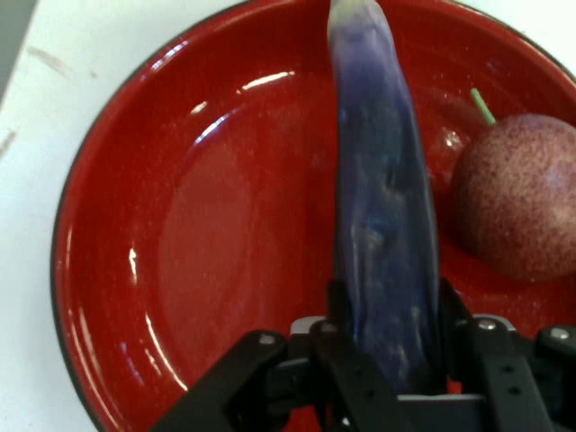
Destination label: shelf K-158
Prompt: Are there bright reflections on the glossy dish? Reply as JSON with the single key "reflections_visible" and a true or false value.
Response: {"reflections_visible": true}

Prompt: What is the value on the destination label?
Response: The destination label says shelf K-158.

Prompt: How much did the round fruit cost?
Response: Can't tell from the photo.

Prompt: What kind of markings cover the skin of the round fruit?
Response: Its skin is covered with many small pale speckles.

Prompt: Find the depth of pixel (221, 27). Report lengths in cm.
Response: 25.3

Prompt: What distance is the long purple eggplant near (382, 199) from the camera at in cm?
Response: 17.6

